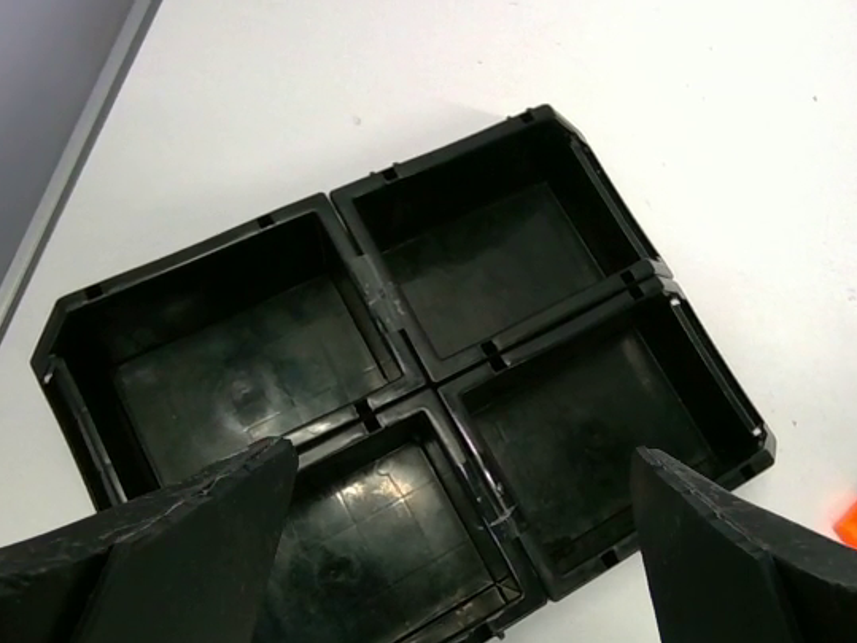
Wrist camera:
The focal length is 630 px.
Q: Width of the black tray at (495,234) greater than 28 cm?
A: Nope.
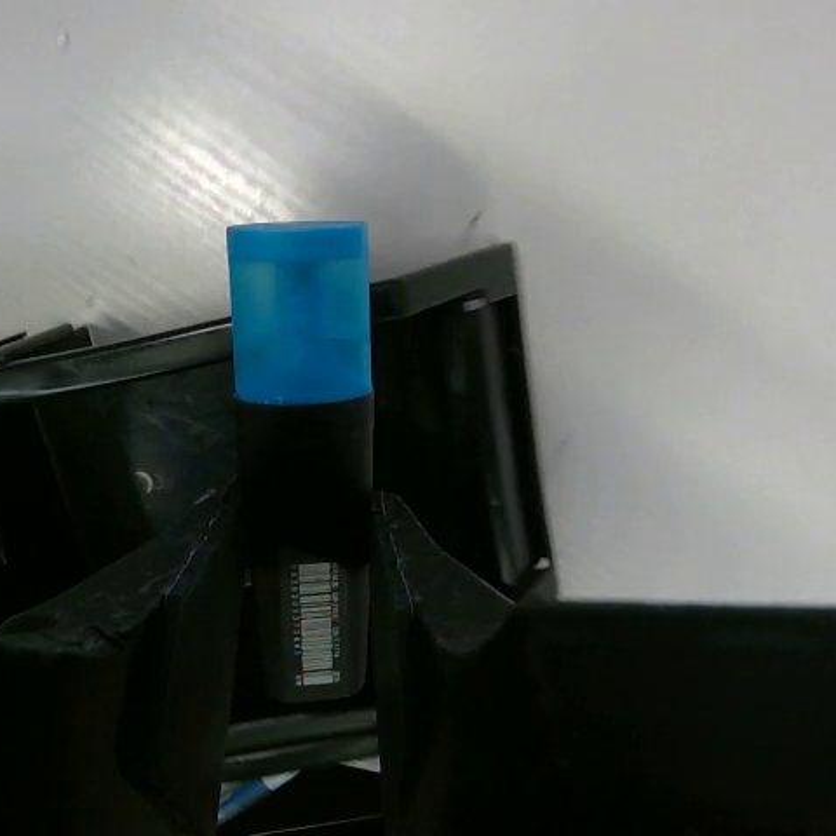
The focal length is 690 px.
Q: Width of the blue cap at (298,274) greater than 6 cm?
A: Nope.
